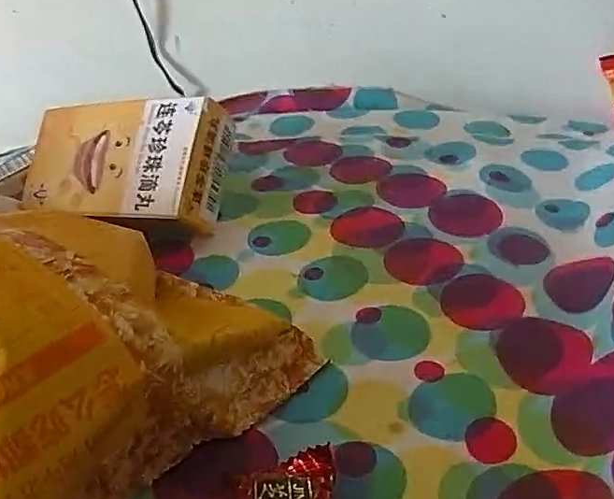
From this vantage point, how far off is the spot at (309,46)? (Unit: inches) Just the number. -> 13.0
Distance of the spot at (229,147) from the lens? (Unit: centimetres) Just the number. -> 24.4
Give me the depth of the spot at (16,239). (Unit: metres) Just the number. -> 0.135
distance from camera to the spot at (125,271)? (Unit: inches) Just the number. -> 5.9
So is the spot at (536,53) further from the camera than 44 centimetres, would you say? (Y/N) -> N
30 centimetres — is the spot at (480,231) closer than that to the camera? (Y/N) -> Y
